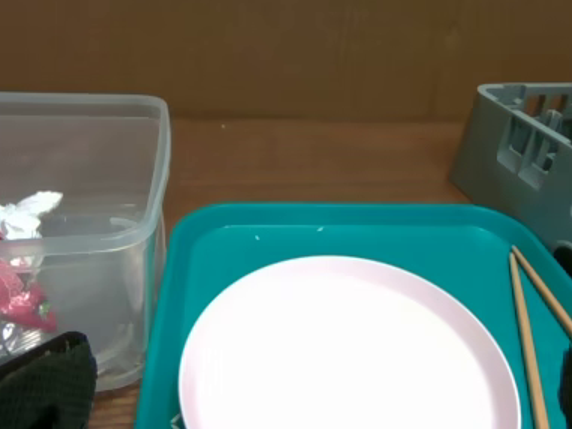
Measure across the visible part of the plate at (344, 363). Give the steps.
Actual size: about 18.7 cm
Edge pixels: (182, 356), (503, 356)
Size in pixels = 503 - 182 = 321 px
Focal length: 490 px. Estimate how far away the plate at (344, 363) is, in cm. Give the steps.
Distance from the camera = focal length * actual size / size in pixels = 490 * 18.7 / 321 = 28.5 cm
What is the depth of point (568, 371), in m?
0.09
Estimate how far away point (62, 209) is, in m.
0.38
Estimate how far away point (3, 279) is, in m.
0.22
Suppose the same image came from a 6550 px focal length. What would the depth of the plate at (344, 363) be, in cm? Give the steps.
Distance from the camera = focal length * actual size / size in pixels = 6550 * 18.7 / 321 = 381.6 cm
